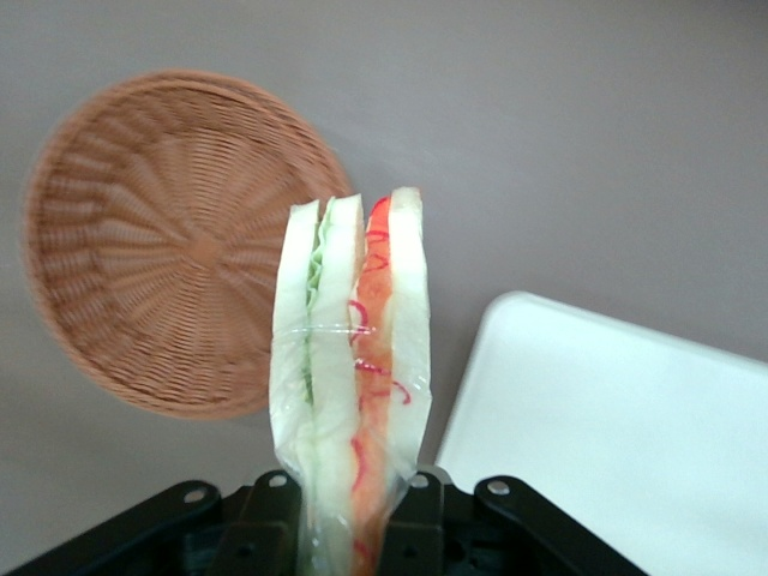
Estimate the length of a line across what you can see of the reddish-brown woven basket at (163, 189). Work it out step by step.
Actual size ≈ 28.5 cm
Edge pixels: (109, 389), (232, 79)
Size in the image = √((232 − 109)² + (389 − 79)²) = 334 px
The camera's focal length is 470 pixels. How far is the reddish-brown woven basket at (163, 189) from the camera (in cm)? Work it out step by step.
Distance = focal length × actual size ÷ size in the image = 470 × 28.5 ÷ 334 = 40.1 cm
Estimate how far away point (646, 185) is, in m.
0.422
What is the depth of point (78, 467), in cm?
47.8
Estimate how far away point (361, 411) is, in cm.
12.5
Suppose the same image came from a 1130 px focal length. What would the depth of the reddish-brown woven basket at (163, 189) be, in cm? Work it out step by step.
Distance = focal length × actual size ÷ size in the image = 1130 × 28.5 ÷ 334 = 96.4 cm
